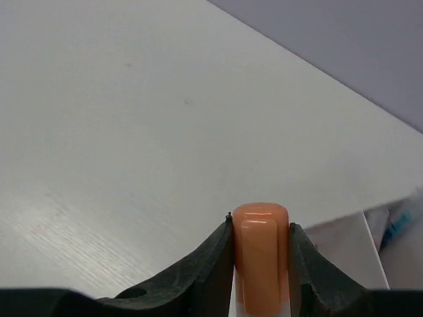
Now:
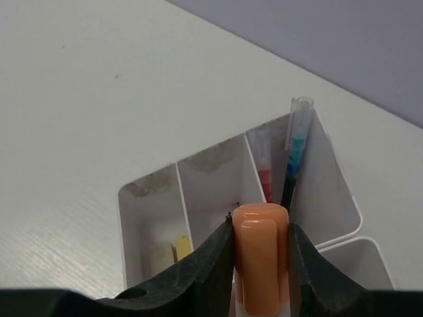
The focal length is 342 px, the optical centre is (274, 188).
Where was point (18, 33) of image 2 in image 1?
[81, 49]
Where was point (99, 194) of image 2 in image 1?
[185, 235]
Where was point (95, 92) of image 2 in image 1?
[168, 121]
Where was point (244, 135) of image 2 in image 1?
[362, 213]
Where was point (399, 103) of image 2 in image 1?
out of view
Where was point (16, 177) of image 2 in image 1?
[102, 216]
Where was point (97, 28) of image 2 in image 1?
[160, 44]
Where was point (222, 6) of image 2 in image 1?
[290, 29]
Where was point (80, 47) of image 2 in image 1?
[146, 67]
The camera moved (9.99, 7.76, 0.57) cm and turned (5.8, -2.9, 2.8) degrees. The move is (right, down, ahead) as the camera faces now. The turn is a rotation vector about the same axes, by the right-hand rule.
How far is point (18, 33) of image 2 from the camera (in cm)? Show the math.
Match in image 1: (81, 49)
Lens distortion: small
Without the rotation = (81, 49) rotated by (-5.8, 2.9, -2.8) degrees = (104, 99)
Shift in x = 104 - 18 = 86 px
Pixels from centre = 104 - 274 = -170 px
Depth = (focal length · move right - pixels from centre · move ahead) / shift = (342 · 9.99 - (-170) · 0.57) / 86 = (3416.58 - (-96.9)) / 86 = 3513.48 / 86 = 40.9 cm
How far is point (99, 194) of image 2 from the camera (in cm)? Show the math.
Match in image 1: (185, 235)
Lens distortion: small
Without the rotation = (185, 235) rotated by (-5.8, 2.9, -2.8) degrees = (205, 274)
Shift in x = 205 - 99 = 106 px
Pixels from centre = 205 - 274 = -69 px
Depth = (focal length · move right - pixels from centre · move ahead) / shift = (342 · 9.99 - (-69) · 0.57) / 106 = (3416.58 - (-39.33)) / 106 = 3455.91 / 106 = 32.6 cm
